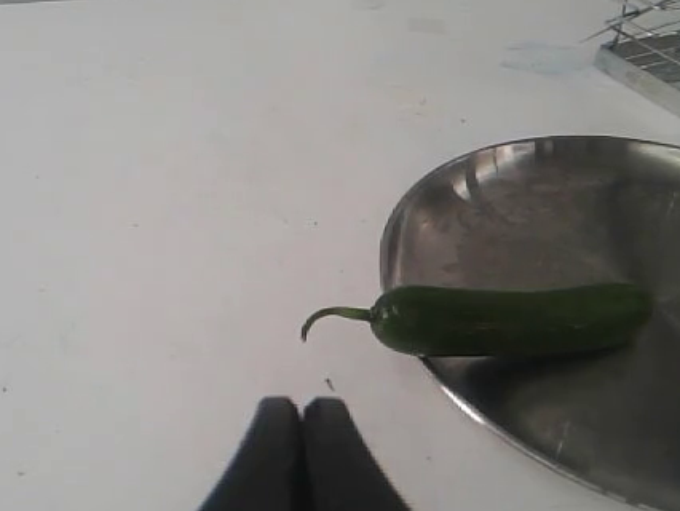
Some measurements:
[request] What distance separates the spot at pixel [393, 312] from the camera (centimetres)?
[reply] 31 centimetres
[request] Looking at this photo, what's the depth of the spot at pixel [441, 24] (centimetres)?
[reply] 67 centimetres
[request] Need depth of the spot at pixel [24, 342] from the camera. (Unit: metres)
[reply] 0.34 metres
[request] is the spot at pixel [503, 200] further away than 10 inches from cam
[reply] Yes
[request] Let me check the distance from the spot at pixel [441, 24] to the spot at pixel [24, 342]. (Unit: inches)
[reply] 18 inches
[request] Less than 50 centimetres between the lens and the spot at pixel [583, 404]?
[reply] Yes
